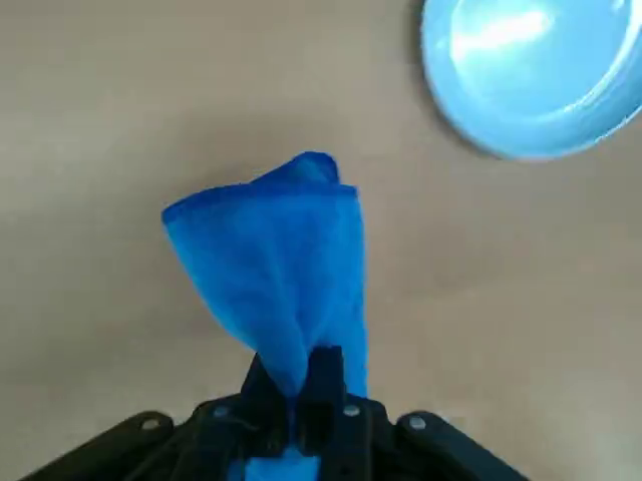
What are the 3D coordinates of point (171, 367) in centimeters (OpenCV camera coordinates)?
(-16.1, 12.9, 40.6)

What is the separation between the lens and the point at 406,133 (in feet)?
1.074

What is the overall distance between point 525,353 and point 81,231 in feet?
1.495

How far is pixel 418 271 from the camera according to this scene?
0.372m

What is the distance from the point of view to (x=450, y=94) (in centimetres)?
30.3

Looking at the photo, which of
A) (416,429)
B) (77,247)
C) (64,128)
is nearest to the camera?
(416,429)

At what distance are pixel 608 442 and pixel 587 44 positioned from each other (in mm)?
441

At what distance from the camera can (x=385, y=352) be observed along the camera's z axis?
15.90 inches

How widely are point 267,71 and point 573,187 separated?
0.286m

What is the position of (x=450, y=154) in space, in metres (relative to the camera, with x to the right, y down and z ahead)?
(0.109, -0.078, 0.334)

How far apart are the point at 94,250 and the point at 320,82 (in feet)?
0.834

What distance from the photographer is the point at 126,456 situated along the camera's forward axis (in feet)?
0.270

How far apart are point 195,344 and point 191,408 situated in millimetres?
85

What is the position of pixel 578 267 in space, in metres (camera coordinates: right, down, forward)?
(0.247, 0.022, 0.375)

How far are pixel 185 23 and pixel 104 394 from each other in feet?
1.239

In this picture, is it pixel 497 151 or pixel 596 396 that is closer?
pixel 497 151

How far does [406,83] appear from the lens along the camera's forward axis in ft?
1.029

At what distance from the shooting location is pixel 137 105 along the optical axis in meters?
0.314

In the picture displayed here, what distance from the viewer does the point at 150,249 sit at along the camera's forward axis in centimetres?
35.8

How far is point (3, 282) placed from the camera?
36.7cm

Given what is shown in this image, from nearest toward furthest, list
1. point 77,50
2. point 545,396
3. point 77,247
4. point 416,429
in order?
point 416,429 → point 77,50 → point 77,247 → point 545,396

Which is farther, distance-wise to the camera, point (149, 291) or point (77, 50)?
point (149, 291)

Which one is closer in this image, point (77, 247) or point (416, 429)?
point (416, 429)
